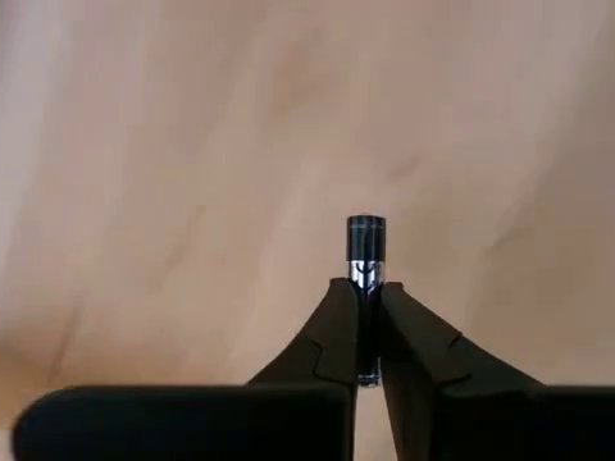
Q: the depth at the small dark battery at (365,241)?
A: 9.6 cm
Q: Farther one, the point at (250,357) or the point at (37,240)?
A: the point at (37,240)
Q: What's the range from the camera to the point at (473,222)?
A: 16.8 cm
Q: Depth reading at the point at (165,346)?
A: 21.3 cm
Q: How far away does the point at (532,35) sit from the point where this was shot?
A: 15.7 cm
Q: If you stretched a string from the small dark battery at (365,241) straight to the point at (250,357), how long would it be?
A: 12.6 cm
